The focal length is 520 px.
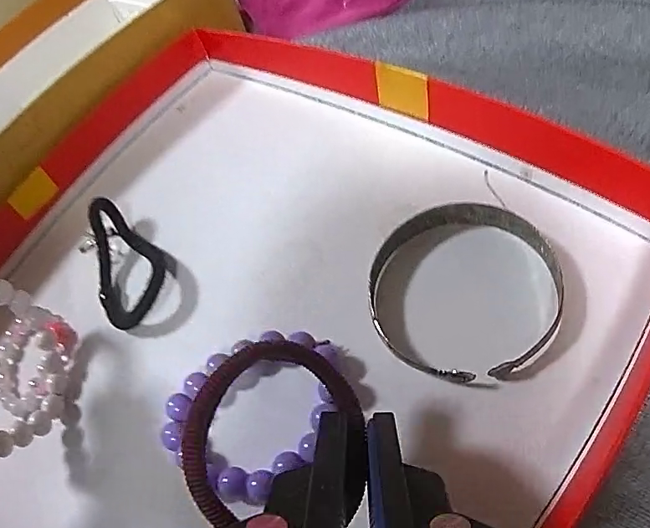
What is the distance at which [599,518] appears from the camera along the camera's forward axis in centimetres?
11.6

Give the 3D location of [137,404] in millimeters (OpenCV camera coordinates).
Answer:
(-67, 49, 170)

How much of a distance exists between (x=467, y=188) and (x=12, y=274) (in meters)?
0.226

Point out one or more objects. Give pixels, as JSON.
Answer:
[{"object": "silver bangle", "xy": [467, 288]}, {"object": "purple bead bracelet", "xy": [257, 475]}, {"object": "dark maroon ribbed hair tie", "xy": [207, 414]}, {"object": "pink bead bracelet", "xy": [39, 363]}, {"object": "black hair tie", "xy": [132, 270]}]

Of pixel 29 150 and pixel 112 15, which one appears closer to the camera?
pixel 29 150

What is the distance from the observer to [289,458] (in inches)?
5.27

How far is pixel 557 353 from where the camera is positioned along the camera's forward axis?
0.468ft

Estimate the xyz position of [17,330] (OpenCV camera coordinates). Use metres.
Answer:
(-0.137, 0.028, 0.198)

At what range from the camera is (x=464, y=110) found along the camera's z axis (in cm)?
18.2

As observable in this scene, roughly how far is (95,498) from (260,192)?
0.447ft

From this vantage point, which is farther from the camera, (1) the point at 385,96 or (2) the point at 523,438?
(1) the point at 385,96

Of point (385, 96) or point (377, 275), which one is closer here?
point (377, 275)

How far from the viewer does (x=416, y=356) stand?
0.153 m

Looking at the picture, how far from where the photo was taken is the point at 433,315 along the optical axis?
0.160m

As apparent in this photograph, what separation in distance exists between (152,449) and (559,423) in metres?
0.129

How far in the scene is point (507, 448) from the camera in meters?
0.131

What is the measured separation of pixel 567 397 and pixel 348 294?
79mm

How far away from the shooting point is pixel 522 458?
0.128 metres
